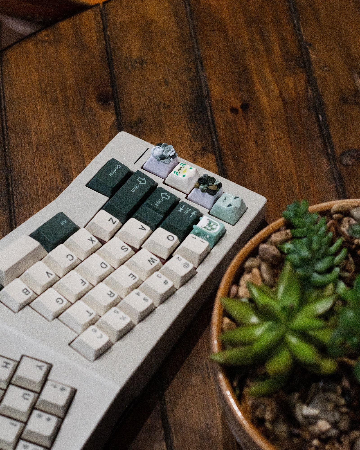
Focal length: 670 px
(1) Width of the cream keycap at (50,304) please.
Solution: 2.1 cm
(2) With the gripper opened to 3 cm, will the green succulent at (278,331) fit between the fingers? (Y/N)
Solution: N
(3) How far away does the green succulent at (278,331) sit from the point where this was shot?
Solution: 36.6 cm
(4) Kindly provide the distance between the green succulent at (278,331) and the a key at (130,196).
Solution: 15.2 cm
